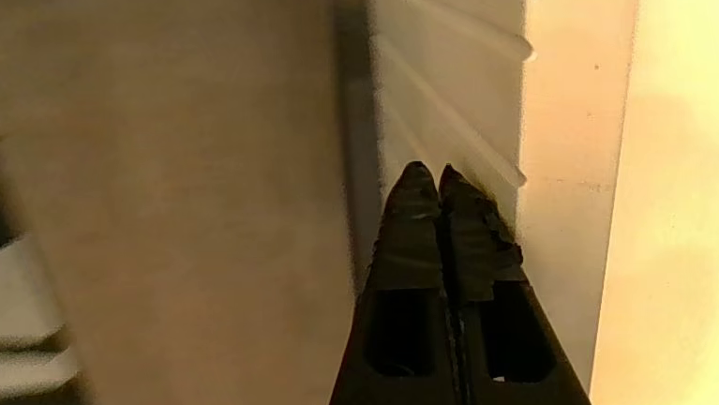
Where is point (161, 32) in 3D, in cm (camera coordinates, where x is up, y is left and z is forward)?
(12.8, 14.9, 46.4)

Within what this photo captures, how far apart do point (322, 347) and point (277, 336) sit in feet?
0.157

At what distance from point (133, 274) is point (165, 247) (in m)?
0.038

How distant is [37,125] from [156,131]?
0.088 m

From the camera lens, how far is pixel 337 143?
52.8cm

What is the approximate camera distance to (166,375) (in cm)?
58.9

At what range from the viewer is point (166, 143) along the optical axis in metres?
0.499

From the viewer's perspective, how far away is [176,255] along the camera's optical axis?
54.1 cm

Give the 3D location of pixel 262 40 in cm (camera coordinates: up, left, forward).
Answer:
(12.6, 7.5, 47.9)

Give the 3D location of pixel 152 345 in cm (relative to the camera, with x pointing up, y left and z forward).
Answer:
(-13.6, 19.6, 57.3)

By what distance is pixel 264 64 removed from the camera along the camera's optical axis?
48.7cm

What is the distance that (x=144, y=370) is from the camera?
0.583 m

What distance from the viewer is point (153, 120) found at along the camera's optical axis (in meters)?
0.489

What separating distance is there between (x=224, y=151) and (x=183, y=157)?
0.034 meters

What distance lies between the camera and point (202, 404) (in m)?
0.610

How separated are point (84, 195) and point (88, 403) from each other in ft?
0.721

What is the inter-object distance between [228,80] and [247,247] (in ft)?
0.501

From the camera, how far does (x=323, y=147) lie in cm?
52.5
